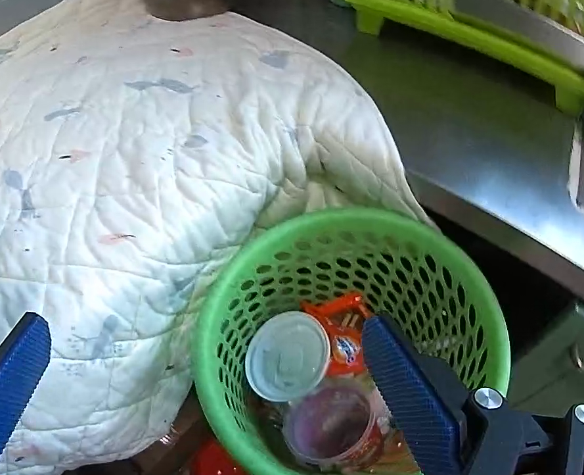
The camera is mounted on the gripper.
Operator: Depth-wise, how much farther is the point at x=379, y=56 than the point at x=60, y=414? In cm, please. Round it. Tell me briefly.
Robot: By about 21 cm.
Operator: Camera-wise, the point at x=24, y=16 or the point at x=376, y=93, which is closer? Tell me briefly.
Robot: The point at x=376, y=93, it seems.
Operator: What is the direct line distance between the point at x=433, y=254 and the point at x=474, y=149? In cm, please. Round it. Tell me briefly.
Robot: Somewhere around 11 cm.
Operator: I'd like the distance from the camera to the point at x=474, y=149. In cm, please. Round it. Tell me briefly.
Robot: 36 cm.
